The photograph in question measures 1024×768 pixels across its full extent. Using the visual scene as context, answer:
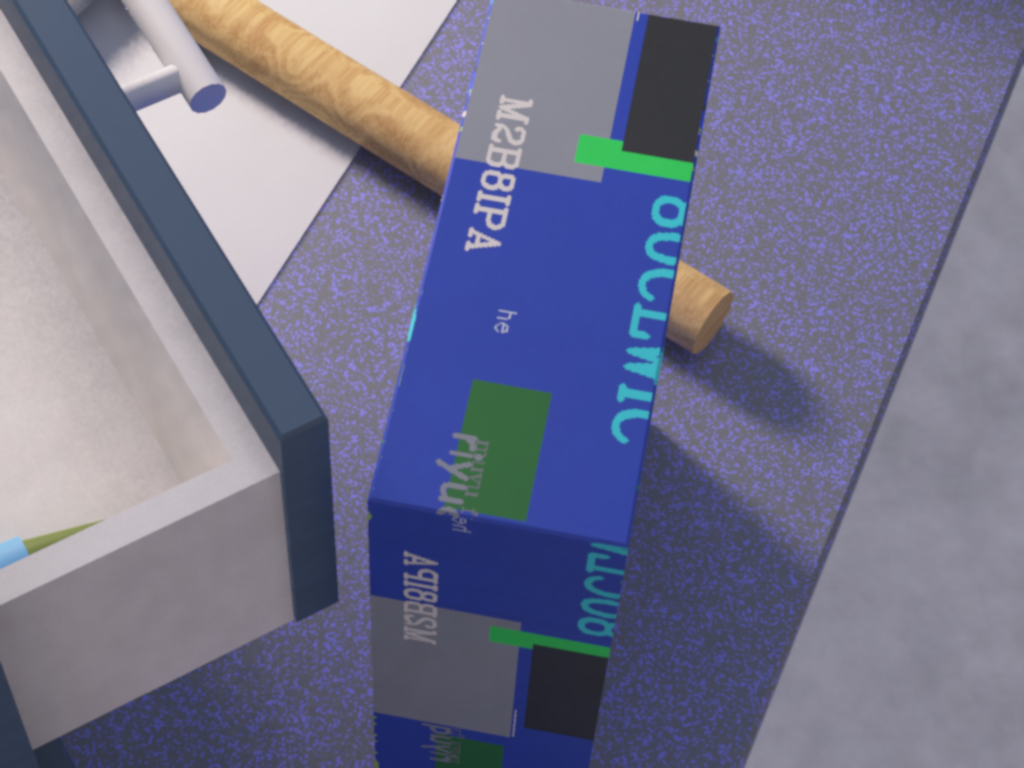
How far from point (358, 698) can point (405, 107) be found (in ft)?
0.707

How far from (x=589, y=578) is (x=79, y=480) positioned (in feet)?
0.488

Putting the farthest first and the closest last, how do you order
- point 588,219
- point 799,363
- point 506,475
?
point 799,363 > point 588,219 > point 506,475

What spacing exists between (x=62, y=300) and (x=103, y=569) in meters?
0.139

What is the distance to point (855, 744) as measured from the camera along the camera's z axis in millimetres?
1736

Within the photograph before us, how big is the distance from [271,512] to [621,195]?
0.391 ft

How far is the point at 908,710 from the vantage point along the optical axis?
1.752 metres

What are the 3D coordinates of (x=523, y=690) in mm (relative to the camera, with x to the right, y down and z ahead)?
(3, 80, 599)

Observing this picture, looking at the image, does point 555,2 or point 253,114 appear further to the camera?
point 253,114

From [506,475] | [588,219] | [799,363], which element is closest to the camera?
[506,475]

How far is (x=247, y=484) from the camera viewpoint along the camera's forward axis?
1.706 feet

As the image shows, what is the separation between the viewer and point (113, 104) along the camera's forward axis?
21.75 inches

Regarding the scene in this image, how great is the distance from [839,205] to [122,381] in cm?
31.1

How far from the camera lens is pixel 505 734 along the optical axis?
2.053ft

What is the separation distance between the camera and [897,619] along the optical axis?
70.55 inches

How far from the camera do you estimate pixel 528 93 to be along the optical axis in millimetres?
588

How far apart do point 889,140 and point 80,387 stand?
0.352 metres

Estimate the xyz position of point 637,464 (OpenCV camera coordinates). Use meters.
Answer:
(0.029, 0.019, 0.532)

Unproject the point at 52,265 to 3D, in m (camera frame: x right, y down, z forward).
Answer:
(-0.128, -0.033, 0.638)

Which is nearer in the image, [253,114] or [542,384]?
[542,384]

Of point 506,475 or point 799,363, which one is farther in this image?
point 799,363

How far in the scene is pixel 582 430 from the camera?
0.537 metres

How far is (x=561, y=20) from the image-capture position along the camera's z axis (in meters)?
0.601
